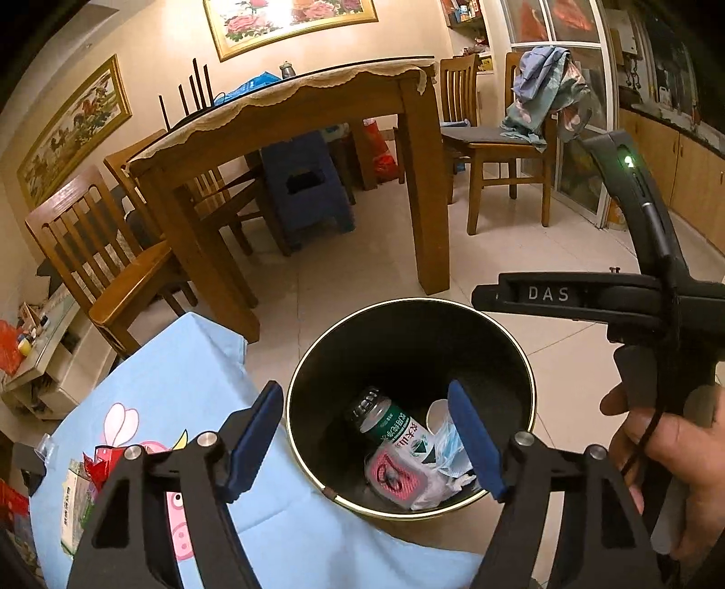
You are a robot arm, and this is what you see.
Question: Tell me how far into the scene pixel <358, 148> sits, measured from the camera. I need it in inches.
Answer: In camera coordinates, pixel <358, 148> has a depth of 65.2 inches.

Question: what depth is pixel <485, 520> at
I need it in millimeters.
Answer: From the lens, pixel <485, 520> is about 428 millimeters away.

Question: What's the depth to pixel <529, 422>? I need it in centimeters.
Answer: The camera sees pixel <529, 422> at a depth of 19.6 centimeters.

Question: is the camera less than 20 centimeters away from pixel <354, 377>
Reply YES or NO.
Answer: NO

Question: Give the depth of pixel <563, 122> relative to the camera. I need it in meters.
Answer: From where the picture was taken, pixel <563, 122> is about 0.739 meters away.

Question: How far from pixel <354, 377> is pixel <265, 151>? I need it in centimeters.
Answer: Going straight from pixel <265, 151> to pixel <354, 377> covers 117.3 centimeters.

